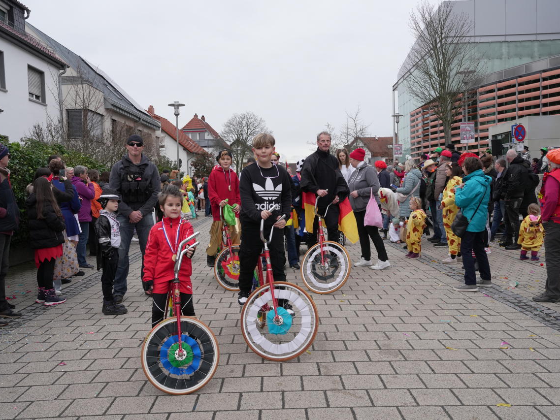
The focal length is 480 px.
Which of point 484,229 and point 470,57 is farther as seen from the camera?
point 470,57

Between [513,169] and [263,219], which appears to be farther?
[513,169]

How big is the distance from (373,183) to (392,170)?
764cm

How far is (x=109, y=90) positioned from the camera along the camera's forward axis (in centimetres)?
3195

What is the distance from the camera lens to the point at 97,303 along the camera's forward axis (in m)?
6.32

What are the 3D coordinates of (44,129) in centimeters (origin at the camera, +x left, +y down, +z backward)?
(907, -311, -1834)

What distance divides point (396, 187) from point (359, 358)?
11.6 meters

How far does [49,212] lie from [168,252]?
9.83 feet

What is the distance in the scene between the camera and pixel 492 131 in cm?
3015

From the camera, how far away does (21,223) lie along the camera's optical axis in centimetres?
870

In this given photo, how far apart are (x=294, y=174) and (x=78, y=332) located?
700 cm

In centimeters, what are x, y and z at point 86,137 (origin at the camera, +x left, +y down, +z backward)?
(639, -240, -1579)

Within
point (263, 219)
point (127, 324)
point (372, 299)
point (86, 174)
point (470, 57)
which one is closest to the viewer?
point (263, 219)

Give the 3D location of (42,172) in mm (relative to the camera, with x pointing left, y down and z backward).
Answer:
(3101, -494, -6203)

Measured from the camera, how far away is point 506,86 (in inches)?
1304

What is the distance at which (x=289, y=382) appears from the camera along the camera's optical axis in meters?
3.67

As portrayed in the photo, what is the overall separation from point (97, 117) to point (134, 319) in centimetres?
1773

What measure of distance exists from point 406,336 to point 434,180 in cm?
670

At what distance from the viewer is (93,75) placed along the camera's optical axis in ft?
99.4

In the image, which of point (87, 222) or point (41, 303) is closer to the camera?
point (41, 303)

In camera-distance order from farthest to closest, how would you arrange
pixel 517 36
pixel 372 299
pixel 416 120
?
pixel 416 120, pixel 517 36, pixel 372 299

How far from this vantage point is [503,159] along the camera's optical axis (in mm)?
10811

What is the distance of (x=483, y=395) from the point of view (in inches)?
134
